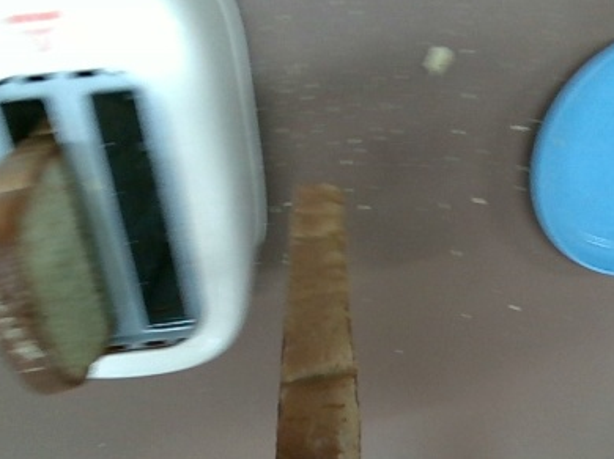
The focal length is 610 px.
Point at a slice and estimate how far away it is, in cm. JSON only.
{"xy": [35, 275], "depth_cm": 25.0}
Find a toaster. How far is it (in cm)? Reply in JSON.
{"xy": [112, 44], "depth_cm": 26.9}
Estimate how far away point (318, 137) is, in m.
0.459
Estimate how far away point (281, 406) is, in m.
0.138
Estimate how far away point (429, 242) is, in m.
0.507
